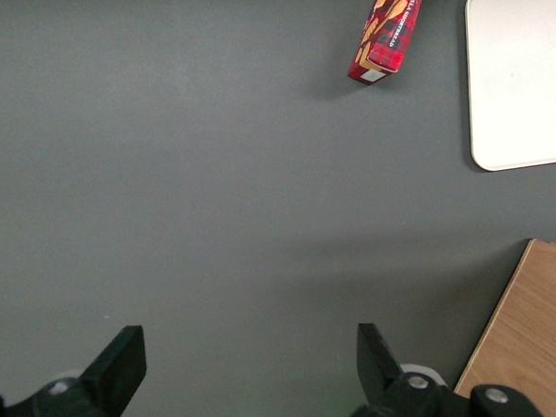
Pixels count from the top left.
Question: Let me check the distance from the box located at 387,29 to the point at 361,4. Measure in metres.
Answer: approximately 0.123m

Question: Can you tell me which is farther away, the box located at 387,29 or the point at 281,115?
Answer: the point at 281,115

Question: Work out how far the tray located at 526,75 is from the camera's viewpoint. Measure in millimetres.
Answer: approximately 533mm

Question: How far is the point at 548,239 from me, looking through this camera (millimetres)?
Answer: approximately 572mm

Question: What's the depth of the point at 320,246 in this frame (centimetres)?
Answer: approximately 56.9cm

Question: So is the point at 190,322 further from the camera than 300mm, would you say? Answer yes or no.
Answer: yes

